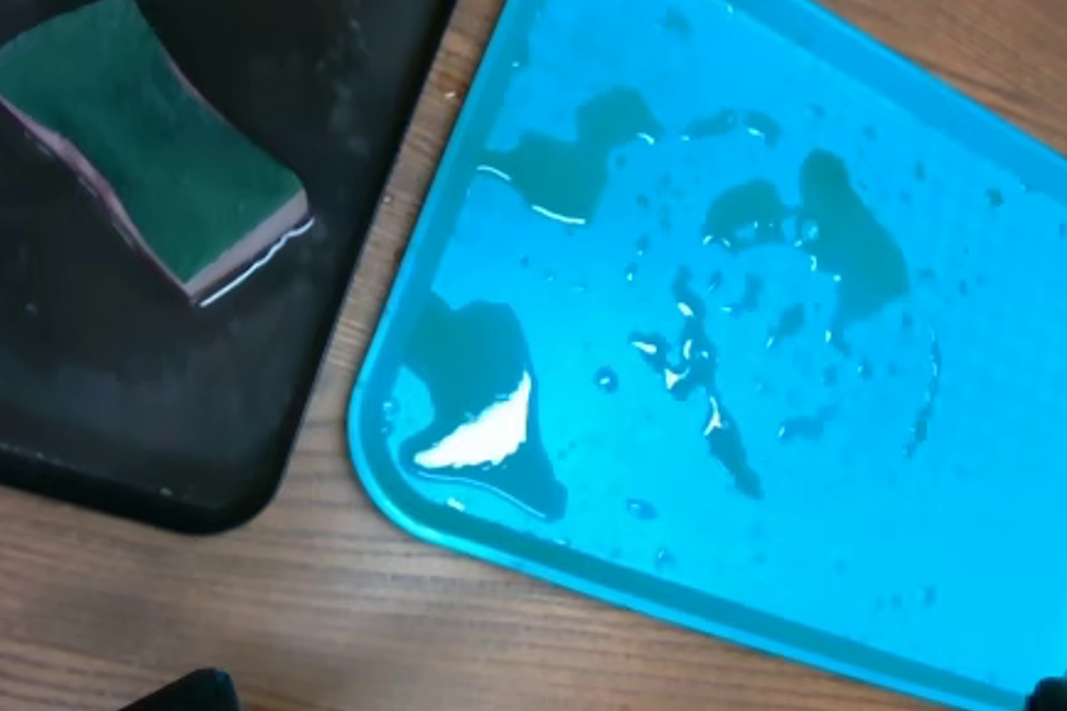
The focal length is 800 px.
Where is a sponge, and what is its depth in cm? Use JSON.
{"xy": [202, 200], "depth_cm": 27.4}
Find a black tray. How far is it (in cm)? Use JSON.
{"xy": [40, 372], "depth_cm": 27.6}
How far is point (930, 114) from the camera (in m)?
0.421
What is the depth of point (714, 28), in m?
0.382
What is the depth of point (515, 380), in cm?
33.6
